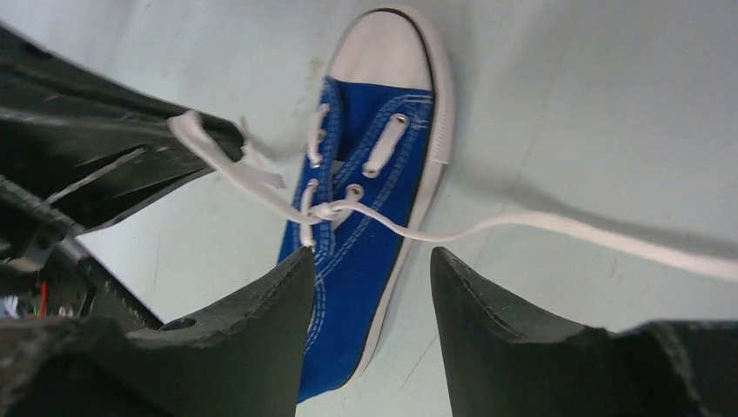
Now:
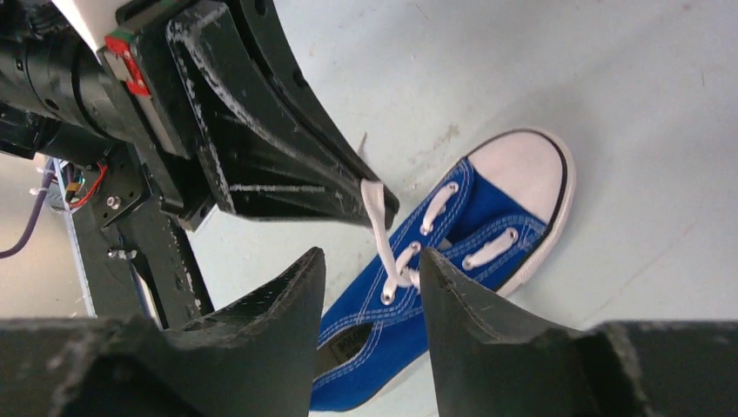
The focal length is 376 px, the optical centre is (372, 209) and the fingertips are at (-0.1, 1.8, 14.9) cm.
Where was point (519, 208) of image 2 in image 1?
[392, 89]
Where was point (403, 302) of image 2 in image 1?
[323, 242]
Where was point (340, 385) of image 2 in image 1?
[316, 357]
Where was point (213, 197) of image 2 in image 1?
[46, 225]
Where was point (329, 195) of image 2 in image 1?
[153, 153]
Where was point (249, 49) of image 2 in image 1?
out of view
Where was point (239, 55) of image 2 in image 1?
out of view
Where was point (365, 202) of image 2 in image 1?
[182, 137]
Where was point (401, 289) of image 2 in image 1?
[315, 228]
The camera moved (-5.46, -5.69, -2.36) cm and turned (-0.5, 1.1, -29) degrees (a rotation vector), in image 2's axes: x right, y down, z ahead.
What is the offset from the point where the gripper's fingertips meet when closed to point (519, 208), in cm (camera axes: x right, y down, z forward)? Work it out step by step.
Same point in image 1: (392, 89)
Lens distortion: small
Without the rotation = (392, 89) rotated by (0.5, -1.1, 29) degrees = (442, 109)
Shift in y = 109 - 208 = -99 px
Pixels from centre = 109 - 209 = -100 px
Depth = (focal length · move down - pixels from centre · move ahead) / shift = (376 · (-5.69) - (-100) · (-2.36)) / (-99) = (-2139.44 - 236) / (-99) = -2375.44 / (-99) = 24.0 cm
Right of the camera = (x - centre x) · depth / focal length = (519 - 372) · 24.0 / 376 = 9.4 cm
Down from the camera = (y - centre y) · depth / focal length = (208 - 209) · 24.0 / 376 = -0.1 cm
Offset = (right, down, depth) - fingertips = (9.4, -0.1, 24.0) - (-0.1, 1.8, 14.9) = (9.5, -1.9, 9.1) cm
Between the fingers? no
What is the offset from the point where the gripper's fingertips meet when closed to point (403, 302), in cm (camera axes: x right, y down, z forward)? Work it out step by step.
Same point in image 1: (323, 242)
Lens distortion: small
Without the rotation = (323, 242) rotated by (0.5, -1.1, 29) degrees = (307, 209)
Shift in x = 307 - 403 = -96 px
Pixels from centre = 307 - 372 = -65 px
Depth = (focal length · move right - pixels from centre · move ahead) / shift = (376 · (-5.46) - (-65) · (-2.36)) / (-96) = (-2052.96 - 153.4) / (-96) = -2206.36 / (-96) = 23.0 cm
Right of the camera = (x - centre x) · depth / focal length = (403 - 372) · 23.0 / 376 = 1.9 cm
Down from the camera = (y - centre y) · depth / focal length = (302 - 209) · 23.0 / 376 = 5.7 cm
Offset = (right, down, depth) - fingertips = (1.9, 5.7, 23.0) - (-0.1, 1.8, 14.9) = (2.0, 3.9, 8.1) cm
Between the fingers? no
